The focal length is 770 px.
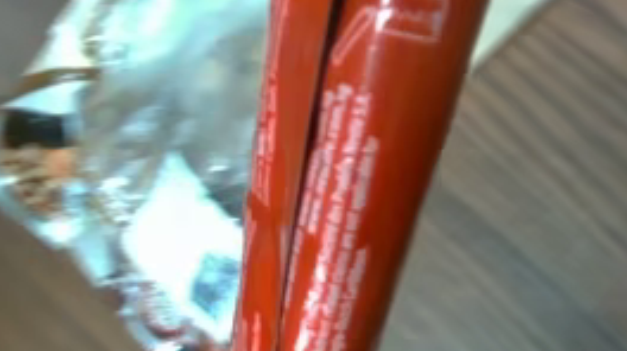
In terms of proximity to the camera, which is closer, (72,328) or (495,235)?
(495,235)

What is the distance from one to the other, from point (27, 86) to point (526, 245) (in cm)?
18.6

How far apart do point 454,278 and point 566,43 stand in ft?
0.223

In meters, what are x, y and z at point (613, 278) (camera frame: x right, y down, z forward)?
(0.075, 0.026, 0.194)

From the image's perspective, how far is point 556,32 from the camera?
0.202m

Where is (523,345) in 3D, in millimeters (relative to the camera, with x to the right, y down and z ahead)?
(57, 46, 206)

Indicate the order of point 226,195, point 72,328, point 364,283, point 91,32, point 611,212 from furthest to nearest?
point 72,328 → point 91,32 → point 226,195 → point 611,212 → point 364,283

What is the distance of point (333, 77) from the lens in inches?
2.58

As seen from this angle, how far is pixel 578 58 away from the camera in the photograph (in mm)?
199

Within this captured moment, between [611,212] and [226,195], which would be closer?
[611,212]

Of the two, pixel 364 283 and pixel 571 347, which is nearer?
pixel 364 283

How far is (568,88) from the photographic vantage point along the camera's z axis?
0.200m

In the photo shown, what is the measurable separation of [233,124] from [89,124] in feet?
0.210

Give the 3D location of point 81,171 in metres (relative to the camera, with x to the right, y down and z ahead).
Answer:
(-0.079, -0.001, 0.261)

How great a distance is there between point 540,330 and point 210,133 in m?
0.108

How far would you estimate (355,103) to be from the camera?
0.064 metres

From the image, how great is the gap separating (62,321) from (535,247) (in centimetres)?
19.8

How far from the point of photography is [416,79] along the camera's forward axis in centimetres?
6.3

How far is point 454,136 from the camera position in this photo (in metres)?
0.217

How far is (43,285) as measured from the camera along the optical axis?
31.6 centimetres

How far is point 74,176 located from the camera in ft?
0.865

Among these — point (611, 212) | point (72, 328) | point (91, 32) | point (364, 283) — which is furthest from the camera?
point (72, 328)
